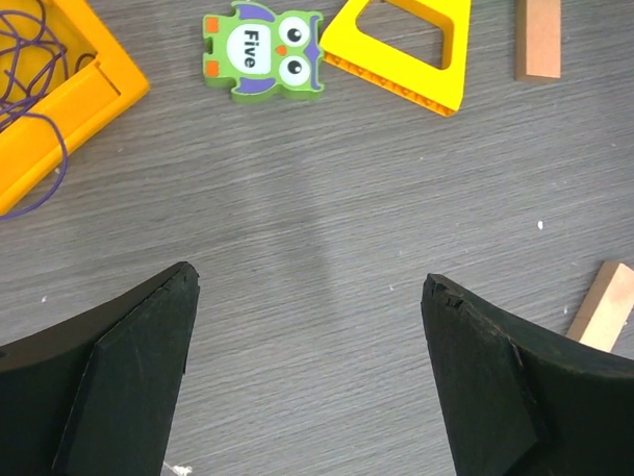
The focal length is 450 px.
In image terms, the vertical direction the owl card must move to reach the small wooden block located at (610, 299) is down.
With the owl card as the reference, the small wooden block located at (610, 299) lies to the right in the picture.
